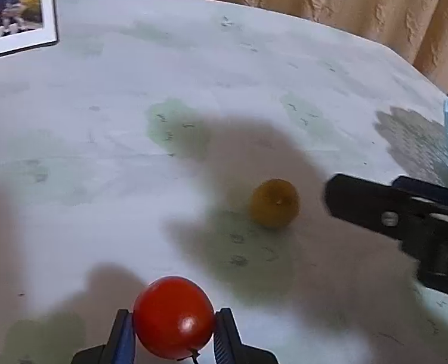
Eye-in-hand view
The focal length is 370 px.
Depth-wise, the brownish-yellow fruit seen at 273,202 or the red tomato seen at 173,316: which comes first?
The closer one is the red tomato.
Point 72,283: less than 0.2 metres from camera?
Yes.
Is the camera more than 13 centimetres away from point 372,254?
Yes.
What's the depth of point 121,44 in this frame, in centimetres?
I'd say 34.3 centimetres.
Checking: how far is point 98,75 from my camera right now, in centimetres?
Roughly 28.7 centimetres.
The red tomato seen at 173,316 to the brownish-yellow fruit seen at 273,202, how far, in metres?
Looks like 0.100 metres.
